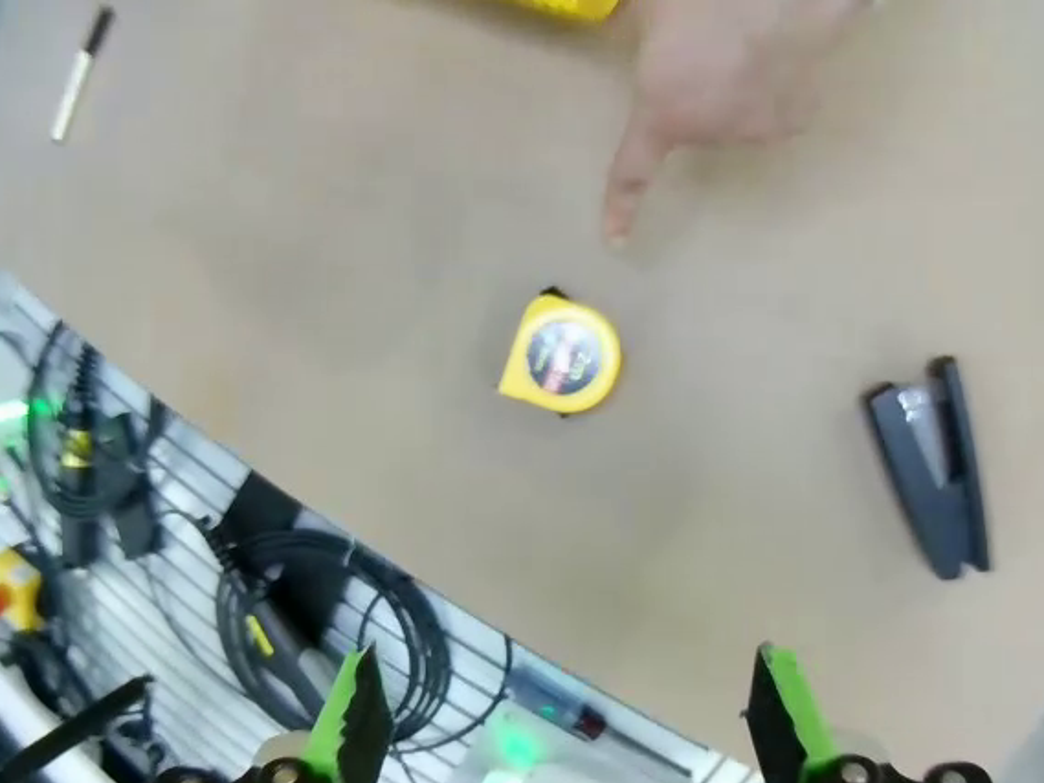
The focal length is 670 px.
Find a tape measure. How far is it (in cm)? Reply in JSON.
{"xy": [564, 365], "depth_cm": 34.8}
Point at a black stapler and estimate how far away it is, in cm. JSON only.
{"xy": [921, 420], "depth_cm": 31.6}
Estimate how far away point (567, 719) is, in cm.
53.1
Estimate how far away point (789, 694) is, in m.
0.112
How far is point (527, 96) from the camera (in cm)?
35.8
